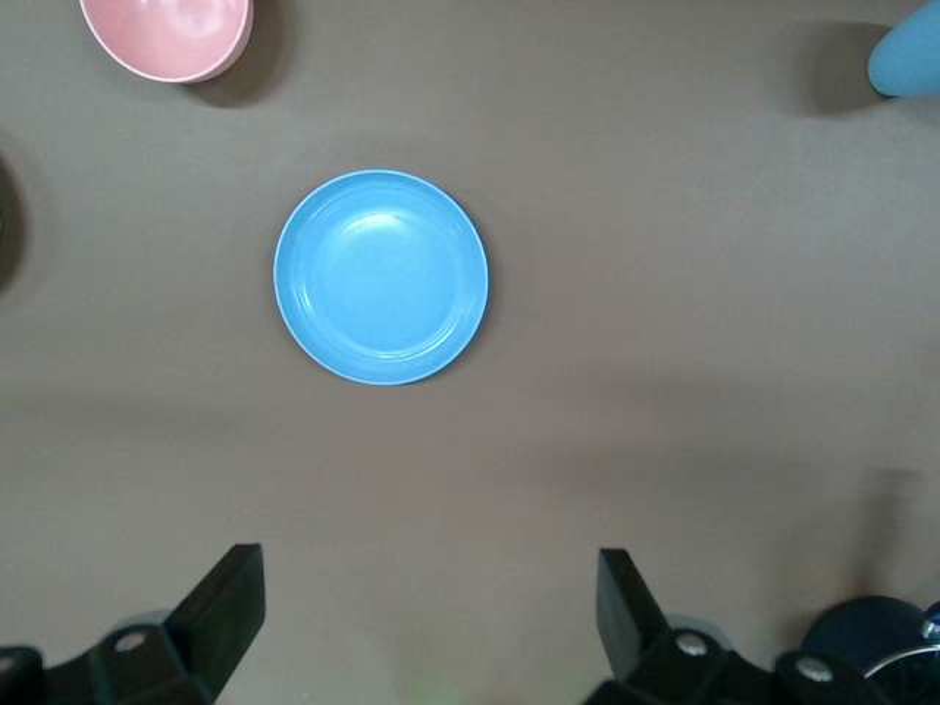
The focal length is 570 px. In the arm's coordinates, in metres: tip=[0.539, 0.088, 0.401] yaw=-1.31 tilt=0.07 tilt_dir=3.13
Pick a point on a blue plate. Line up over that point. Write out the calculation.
Blue plate: pixel (379, 260)
Spot straight below the gripper: (466, 342)
Offset right in the picture ~ -0.082 m
Offset up in the picture ~ 0.078 m
Picture right, in the arm's axes = (cos(yaw), sin(yaw)) = (cos(-1.31), sin(-1.31)) = (0.258, -0.966)
Picture up, in the arm's axes = (-sin(yaw), cos(yaw)) = (0.966, 0.258)
Move = offset right * picture right + offset up * picture up = -0.082 * (0.258, -0.966) + 0.078 * (0.966, 0.258) = (0.054, 0.099) m
Goal = tip + move = (0.539, 0.088) + (0.054, 0.099) = (0.593, 0.187) m
Length of the move = sqrt(0.054**2 + 0.099**2) = 0.113 m
Lined up to begin with (within 0.02 m)? 0.113 >= 0.02, so no
